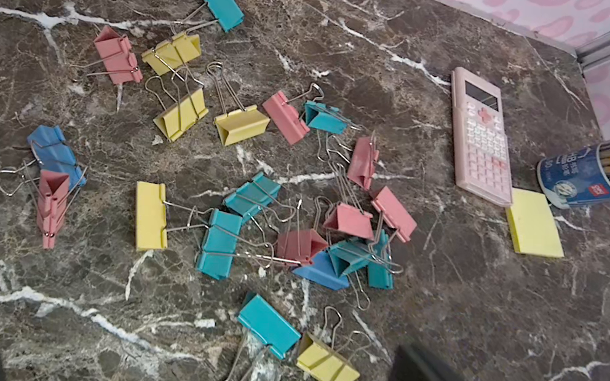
Compare the depth of the spot at pixel (3,316) and the spot at pixel (120,198); which is closer to the camera? Answer: Going with the spot at pixel (3,316).
What's the depth of the spot at pixel (166,107) in this frame, in cm? Answer: Roughly 36.8cm.
what is distance of the spot at pixel (420,63) to the camera
(Unit: cm) Answer: I'd say 60.1cm.
If I'm looking through this camera, how far away is the spot at pixel (340,94), in cm? Answer: I'd say 50.1cm.
Tell me which of the spot at pixel (124,261) and the spot at pixel (348,77) sits nearer to the lens. Answer: The spot at pixel (124,261) is closest.
